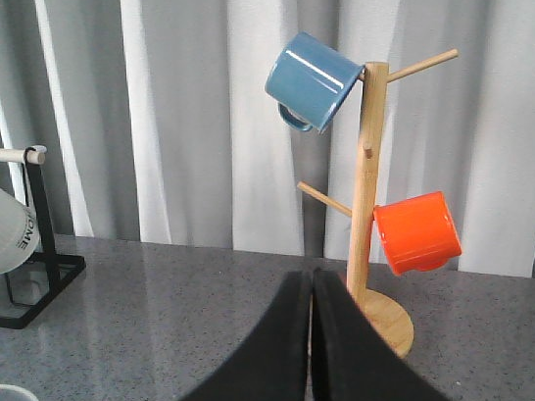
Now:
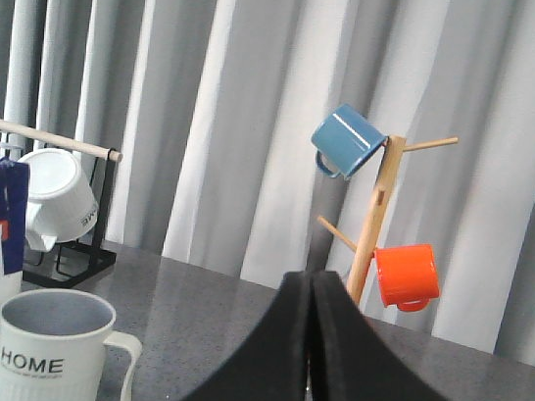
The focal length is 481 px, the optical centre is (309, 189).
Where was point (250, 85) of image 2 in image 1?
[185, 22]
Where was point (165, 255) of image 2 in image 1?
[143, 240]
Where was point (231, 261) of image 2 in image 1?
[220, 230]
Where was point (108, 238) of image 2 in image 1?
[77, 235]
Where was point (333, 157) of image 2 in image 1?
[299, 108]
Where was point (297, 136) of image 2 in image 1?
[257, 76]
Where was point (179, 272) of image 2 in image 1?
[163, 258]
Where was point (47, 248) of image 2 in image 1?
out of view
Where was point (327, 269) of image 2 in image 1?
[328, 220]
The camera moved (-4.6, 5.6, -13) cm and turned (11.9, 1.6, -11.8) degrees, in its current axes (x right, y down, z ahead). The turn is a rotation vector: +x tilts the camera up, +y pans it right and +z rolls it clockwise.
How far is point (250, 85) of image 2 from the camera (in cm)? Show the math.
In image 1: (185, 22)
Lens distortion: small
Corrected for the turn = (185, 22) rotated by (-11.9, -1.6, 11.8) degrees = (203, 105)
Parallax in x = 203 - 250 = -47 px
Pixels from centre = 203 - 309 = -106 px
Depth = (focal length * move right - pixels from centre * move ahead) / parallax = (481 * (-4.6) - (-106) * (-13)) / (-47) = (-2212.6 - 1378) / (-47) = -3590.6 / (-47) = 76.4 cm
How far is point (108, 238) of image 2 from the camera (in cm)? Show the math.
In image 1: (77, 235)
Lens distortion: small
Corrected for the turn = (77, 235) rotated by (-11.9, -1.6, 11.8) degrees = (37, 287)
Parallax in x = 37 - 108 = -71 px
Pixels from centre = 37 - 309 = -272 px
Depth = (focal length * move right - pixels from centre * move ahead) / parallax = (481 * (-4.6) - (-272) * (-13)) / (-71) = (-2212.6 - 3536) / (-71) = -5748.6 / (-71) = 81.0 cm
